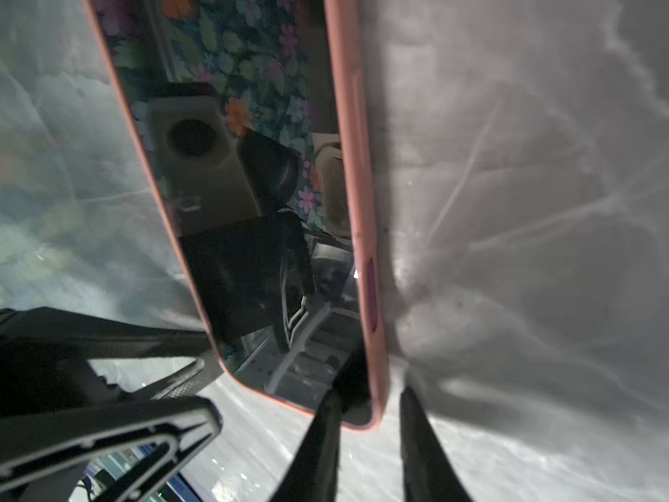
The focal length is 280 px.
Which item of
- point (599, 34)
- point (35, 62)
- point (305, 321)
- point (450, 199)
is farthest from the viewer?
point (35, 62)

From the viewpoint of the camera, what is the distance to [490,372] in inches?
2.89

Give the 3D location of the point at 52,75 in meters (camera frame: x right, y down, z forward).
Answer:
(-0.106, -0.063, 0.119)

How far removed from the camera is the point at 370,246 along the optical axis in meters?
0.072

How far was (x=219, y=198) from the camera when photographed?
87 mm

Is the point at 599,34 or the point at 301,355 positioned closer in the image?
the point at 599,34

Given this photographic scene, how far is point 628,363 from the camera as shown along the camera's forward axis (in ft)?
0.180

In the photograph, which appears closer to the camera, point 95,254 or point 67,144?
point 67,144

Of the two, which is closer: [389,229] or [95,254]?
[389,229]

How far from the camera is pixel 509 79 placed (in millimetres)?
47

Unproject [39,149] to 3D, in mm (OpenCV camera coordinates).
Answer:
(-137, -45, 149)

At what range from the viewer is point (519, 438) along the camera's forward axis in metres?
0.077

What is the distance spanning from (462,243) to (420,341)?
1.27 inches

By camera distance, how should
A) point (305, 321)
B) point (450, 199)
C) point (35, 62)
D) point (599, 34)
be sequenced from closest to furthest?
point (599, 34)
point (450, 199)
point (305, 321)
point (35, 62)

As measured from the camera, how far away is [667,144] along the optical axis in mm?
40

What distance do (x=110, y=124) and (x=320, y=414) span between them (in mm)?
121

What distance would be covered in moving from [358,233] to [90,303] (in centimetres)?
21.1

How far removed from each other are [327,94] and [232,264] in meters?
0.060

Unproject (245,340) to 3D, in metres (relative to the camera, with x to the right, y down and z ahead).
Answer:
(-0.032, 0.031, 0.111)

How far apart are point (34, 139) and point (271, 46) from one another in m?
0.151

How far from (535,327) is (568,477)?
4.8 centimetres

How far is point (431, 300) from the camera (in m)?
0.074

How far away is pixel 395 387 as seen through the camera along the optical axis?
9.4cm
